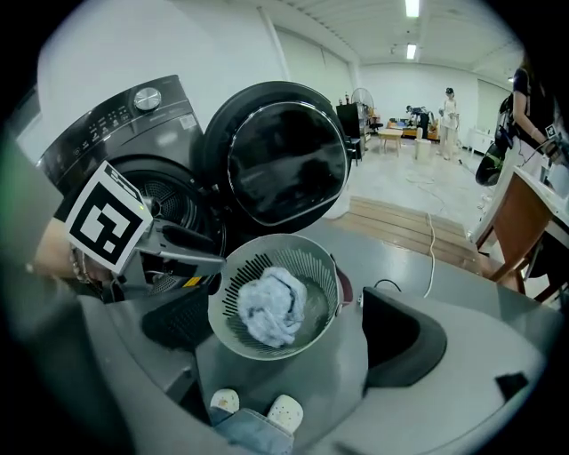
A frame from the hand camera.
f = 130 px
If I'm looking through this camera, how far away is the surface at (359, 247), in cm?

61.1 cm

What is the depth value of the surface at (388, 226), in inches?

30.6 in

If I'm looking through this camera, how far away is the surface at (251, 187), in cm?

31.3 cm

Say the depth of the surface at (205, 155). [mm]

266 mm

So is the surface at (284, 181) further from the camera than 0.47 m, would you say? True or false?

false

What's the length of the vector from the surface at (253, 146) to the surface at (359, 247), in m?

0.630 m

